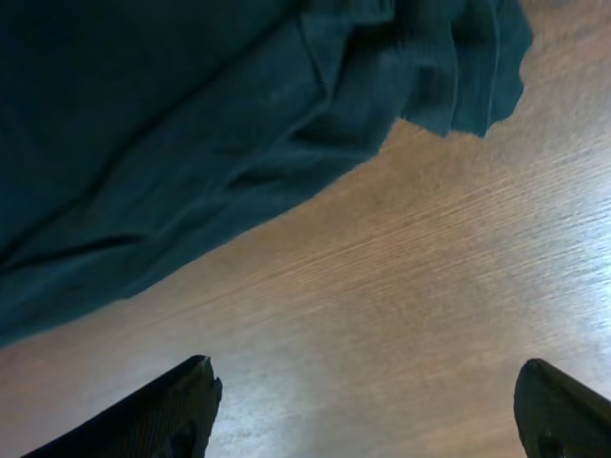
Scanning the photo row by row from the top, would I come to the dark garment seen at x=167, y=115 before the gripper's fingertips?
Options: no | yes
yes
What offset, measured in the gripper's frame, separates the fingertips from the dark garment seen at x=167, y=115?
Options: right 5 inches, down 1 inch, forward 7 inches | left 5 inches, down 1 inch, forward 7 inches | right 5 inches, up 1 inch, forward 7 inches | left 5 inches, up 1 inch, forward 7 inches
left 5 inches, up 1 inch, forward 7 inches
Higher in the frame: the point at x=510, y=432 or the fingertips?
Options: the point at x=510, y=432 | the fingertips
the fingertips
